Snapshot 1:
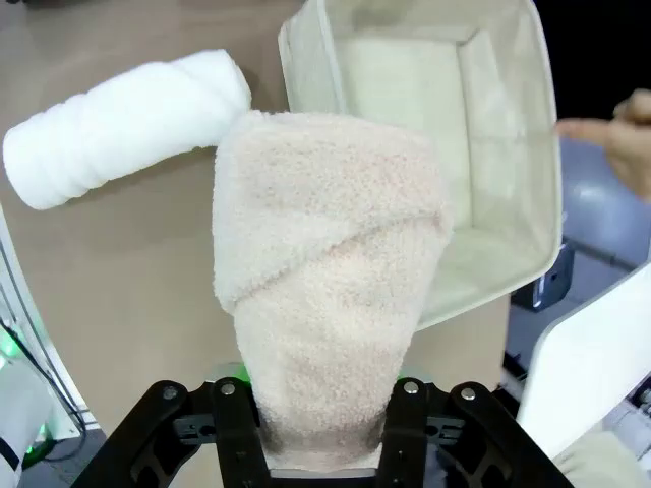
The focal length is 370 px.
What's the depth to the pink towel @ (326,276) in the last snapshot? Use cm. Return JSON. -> {"answer_cm": 9.3}
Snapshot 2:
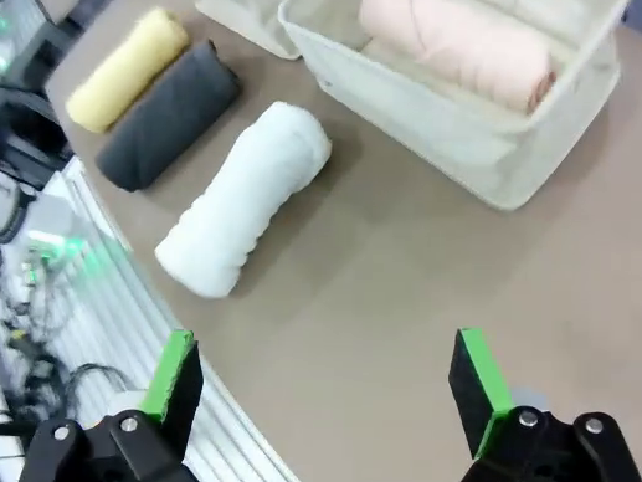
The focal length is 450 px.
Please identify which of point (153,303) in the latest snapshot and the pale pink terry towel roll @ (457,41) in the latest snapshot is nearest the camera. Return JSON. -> {"answer": "pale pink terry towel roll @ (457,41) in the latest snapshot"}
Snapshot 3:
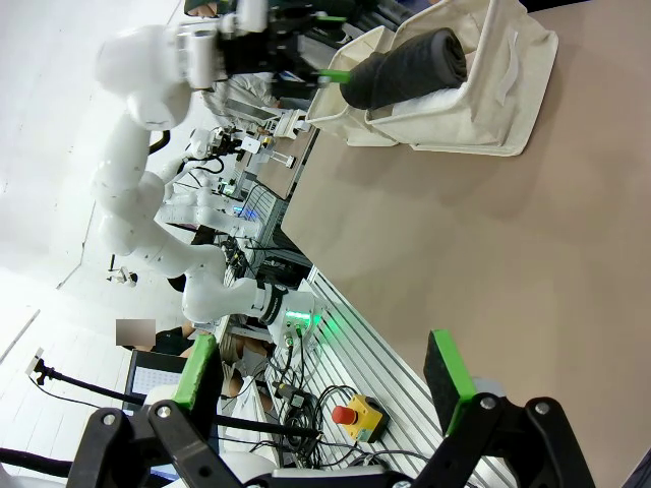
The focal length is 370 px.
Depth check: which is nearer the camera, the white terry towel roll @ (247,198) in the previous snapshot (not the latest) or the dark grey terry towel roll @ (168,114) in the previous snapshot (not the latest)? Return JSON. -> {"answer": "white terry towel roll"}
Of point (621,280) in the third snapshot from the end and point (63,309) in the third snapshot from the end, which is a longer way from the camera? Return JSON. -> {"answer": "point (621,280) in the third snapshot from the end"}
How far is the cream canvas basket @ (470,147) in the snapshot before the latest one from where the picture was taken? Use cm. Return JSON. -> {"answer_cm": 31.9}
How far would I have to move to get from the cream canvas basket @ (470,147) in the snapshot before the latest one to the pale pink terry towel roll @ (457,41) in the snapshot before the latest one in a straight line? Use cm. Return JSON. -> {"answer_cm": 14.2}
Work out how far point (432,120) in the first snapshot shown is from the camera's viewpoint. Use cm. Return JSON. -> {"answer_cm": 38.0}
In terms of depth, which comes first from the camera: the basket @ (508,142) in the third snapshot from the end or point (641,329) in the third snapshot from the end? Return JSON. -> {"answer": "basket @ (508,142) in the third snapshot from the end"}
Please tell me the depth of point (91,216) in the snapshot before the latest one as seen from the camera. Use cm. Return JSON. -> {"answer_cm": 83.3}
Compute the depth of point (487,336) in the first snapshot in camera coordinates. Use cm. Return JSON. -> {"answer_cm": 50.9}
